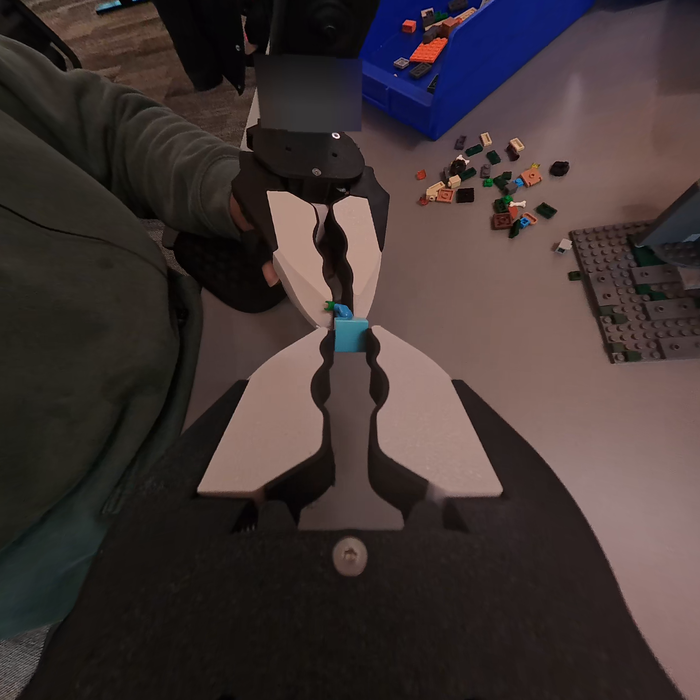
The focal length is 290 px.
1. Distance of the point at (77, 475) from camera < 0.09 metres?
No.
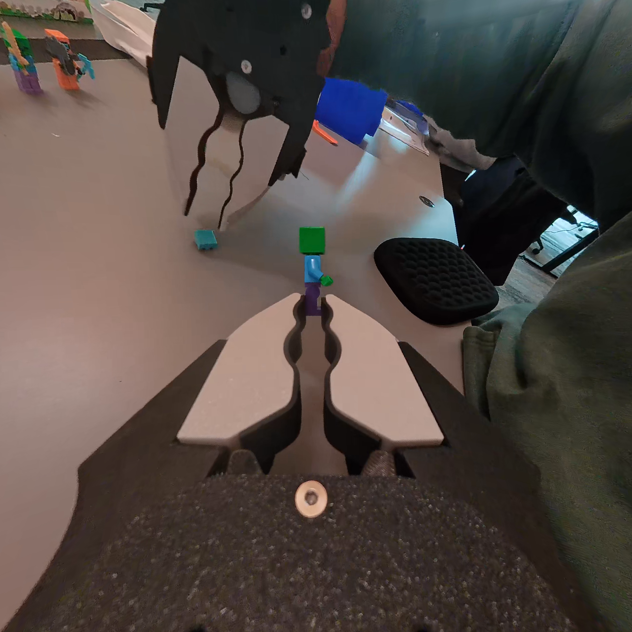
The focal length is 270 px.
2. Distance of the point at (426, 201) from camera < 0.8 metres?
Yes.
